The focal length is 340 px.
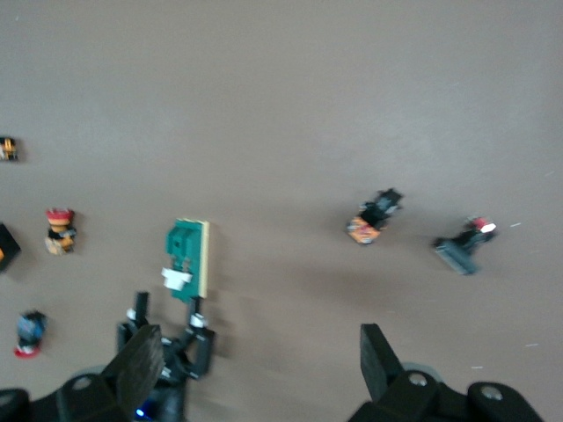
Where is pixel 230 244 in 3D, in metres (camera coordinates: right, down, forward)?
(-0.078, 0.048, 0.499)

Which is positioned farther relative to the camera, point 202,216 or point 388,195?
point 202,216

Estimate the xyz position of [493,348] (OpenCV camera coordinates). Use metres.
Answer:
(0.253, 0.165, 0.408)

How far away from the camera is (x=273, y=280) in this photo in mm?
484

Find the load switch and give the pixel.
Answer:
(187, 258)

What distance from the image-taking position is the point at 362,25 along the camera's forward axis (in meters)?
0.41

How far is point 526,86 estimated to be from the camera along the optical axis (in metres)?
0.37

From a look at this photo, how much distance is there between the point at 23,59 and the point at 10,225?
30.3 centimetres

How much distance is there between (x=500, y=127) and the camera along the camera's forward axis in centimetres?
38.2

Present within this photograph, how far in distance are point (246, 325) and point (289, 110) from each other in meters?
0.32

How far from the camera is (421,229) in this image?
418mm

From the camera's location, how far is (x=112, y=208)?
55.9 cm

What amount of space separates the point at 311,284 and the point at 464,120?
277 millimetres

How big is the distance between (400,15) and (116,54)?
1.375 ft

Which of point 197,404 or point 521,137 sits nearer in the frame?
point 521,137

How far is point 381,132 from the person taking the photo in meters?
0.42

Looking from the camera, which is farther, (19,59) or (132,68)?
(19,59)

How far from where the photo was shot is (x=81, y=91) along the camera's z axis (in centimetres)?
55.4
